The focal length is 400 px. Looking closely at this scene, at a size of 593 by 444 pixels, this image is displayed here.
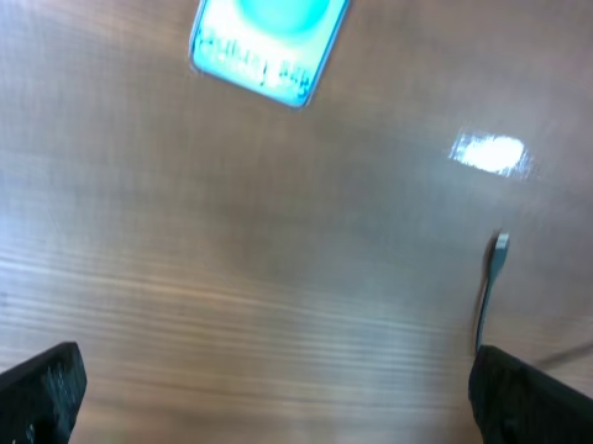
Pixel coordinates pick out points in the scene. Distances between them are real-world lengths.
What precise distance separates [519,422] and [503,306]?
319 mm

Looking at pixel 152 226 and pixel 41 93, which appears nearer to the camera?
pixel 41 93

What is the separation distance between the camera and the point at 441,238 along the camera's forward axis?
1.014 feet

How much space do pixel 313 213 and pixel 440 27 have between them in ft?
0.45

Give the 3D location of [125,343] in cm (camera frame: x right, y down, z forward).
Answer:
(-12.2, 8.7, 28.1)

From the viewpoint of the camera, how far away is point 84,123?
211mm

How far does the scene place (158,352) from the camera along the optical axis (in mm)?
292

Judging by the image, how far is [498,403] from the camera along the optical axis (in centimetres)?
8.5

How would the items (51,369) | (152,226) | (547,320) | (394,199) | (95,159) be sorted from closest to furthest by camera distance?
1. (51,369)
2. (95,159)
3. (152,226)
4. (394,199)
5. (547,320)

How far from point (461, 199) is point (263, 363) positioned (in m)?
0.20

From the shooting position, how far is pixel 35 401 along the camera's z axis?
0.245 feet

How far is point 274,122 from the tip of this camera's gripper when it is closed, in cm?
17.0

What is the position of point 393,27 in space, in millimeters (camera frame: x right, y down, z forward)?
(55, -111, 231)

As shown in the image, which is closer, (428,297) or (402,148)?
(402,148)

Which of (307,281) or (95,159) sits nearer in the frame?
(95,159)

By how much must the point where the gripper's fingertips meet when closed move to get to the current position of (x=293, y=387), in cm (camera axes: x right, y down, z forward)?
(0.1, 10.9, 24.9)

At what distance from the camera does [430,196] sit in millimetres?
289

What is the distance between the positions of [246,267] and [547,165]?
9.28 inches

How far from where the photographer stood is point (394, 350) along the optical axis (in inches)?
13.93

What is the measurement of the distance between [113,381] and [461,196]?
11.50 inches

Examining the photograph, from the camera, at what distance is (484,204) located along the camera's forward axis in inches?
12.00

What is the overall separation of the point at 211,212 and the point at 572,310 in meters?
0.36

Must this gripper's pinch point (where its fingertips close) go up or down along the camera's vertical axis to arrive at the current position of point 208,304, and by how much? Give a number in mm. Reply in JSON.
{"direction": "down", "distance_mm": 24}

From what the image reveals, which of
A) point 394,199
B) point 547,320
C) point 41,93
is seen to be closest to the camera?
point 41,93

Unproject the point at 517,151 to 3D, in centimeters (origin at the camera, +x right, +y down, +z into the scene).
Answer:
(15.7, -5.1, 29.0)

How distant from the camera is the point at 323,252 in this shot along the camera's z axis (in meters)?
0.29

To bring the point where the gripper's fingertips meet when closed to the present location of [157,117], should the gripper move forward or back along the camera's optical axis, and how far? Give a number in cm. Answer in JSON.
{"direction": "forward", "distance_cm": 12.5}
